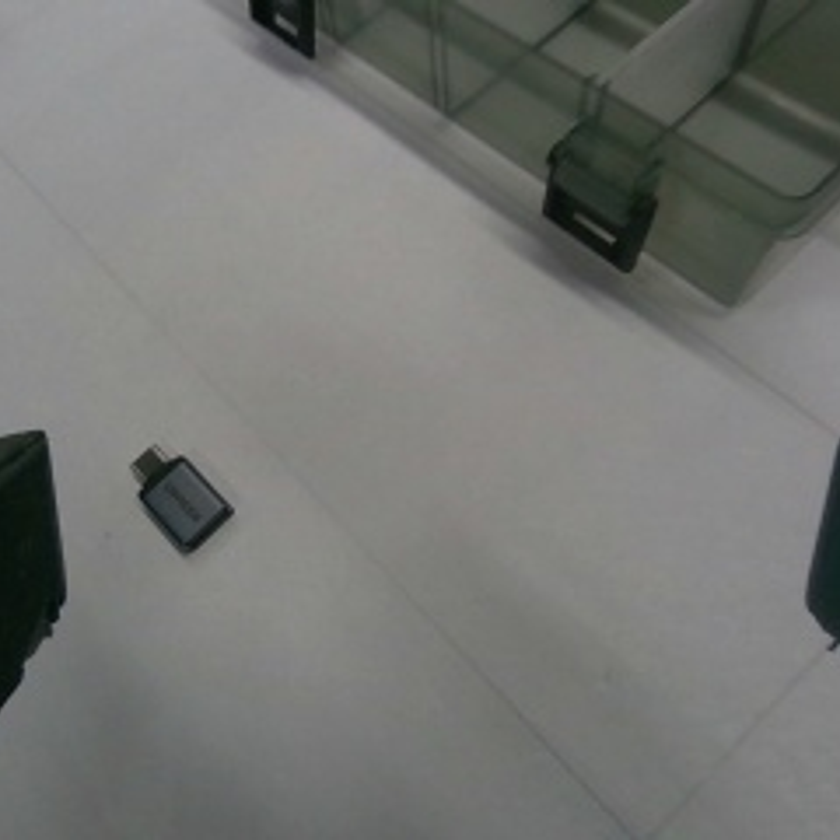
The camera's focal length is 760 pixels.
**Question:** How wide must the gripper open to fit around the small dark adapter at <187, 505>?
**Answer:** 14 millimetres.

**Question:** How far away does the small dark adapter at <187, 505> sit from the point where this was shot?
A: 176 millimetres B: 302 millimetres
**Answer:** A

